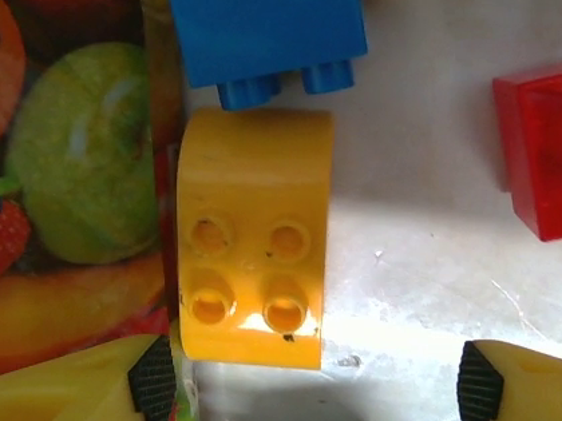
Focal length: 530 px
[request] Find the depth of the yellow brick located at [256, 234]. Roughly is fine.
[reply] The scene depth at the yellow brick located at [256, 234] is 106 mm.
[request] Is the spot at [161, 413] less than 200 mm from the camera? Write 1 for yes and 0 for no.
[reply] 1
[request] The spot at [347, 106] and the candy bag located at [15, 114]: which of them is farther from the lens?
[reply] Of the two, the spot at [347, 106] and the candy bag located at [15, 114], the farther is the spot at [347, 106].
